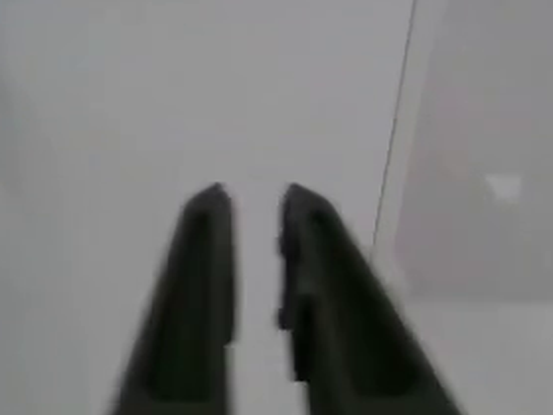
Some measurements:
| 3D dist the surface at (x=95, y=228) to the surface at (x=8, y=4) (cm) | 20 |
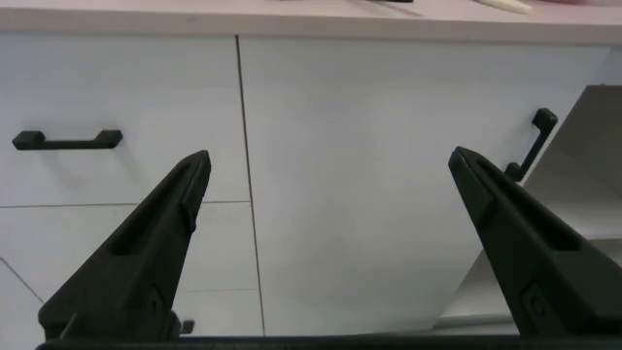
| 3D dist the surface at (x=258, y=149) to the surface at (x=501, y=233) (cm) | 30 |
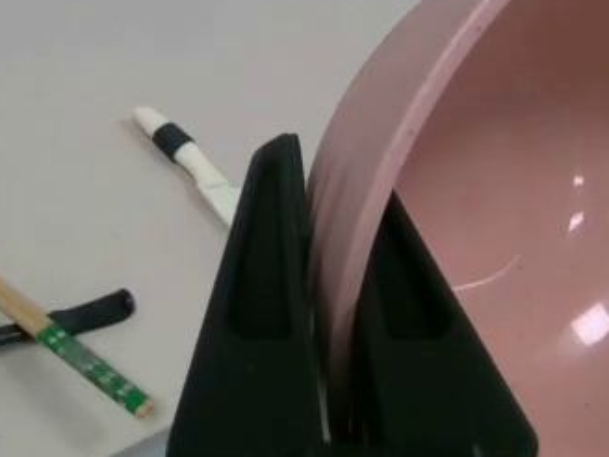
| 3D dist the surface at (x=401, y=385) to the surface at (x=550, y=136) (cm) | 10 |
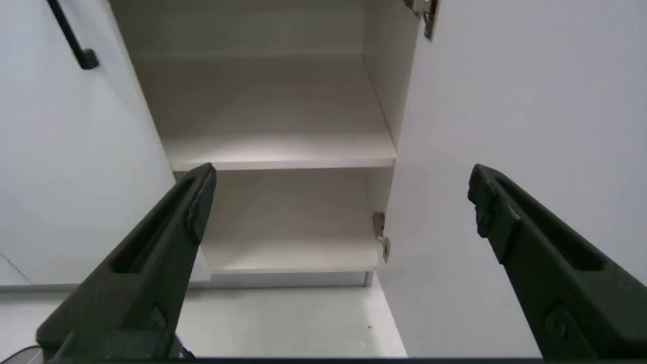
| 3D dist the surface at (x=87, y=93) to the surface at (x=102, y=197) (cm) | 20 |
